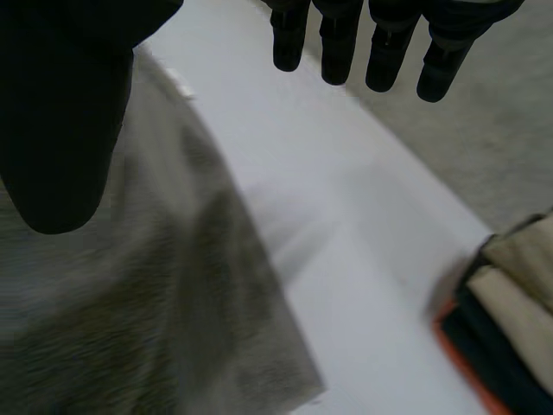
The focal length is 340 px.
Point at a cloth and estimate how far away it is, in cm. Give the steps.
Pixel: (524, 322)
Endpoints: (508, 338), (546, 310)
Apparent size = √((546 − 508)² + (338 − 310)²) = 47 px
Physical size ≈ 3.7 cm
Distance = focal length × physical size / apparent size = 340 × 3.7 / 47 = 26.8 cm
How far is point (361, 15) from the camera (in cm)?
65.4
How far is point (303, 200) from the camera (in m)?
0.370
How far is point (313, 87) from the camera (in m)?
0.609
